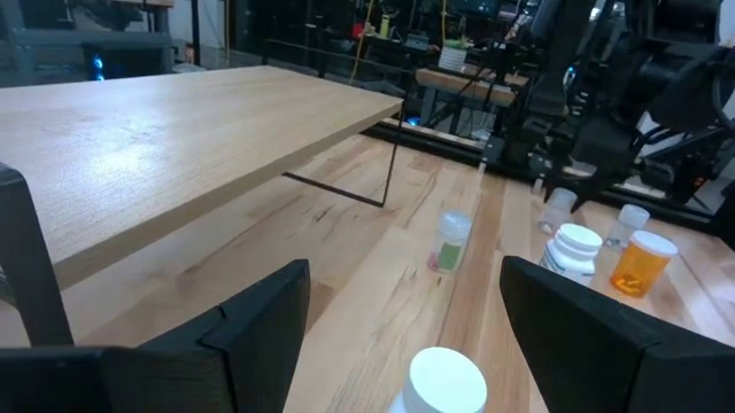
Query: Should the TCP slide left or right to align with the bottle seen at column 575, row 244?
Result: Right.
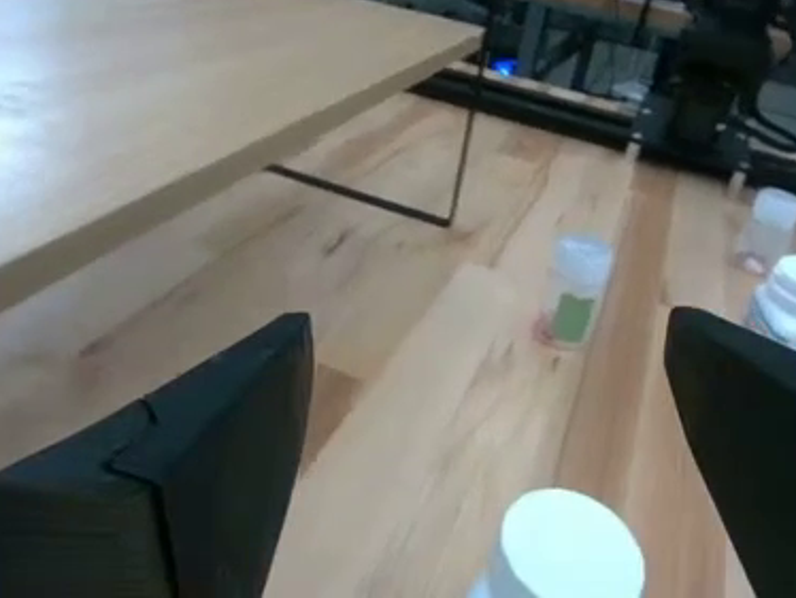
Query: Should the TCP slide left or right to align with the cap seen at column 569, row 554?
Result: Right.
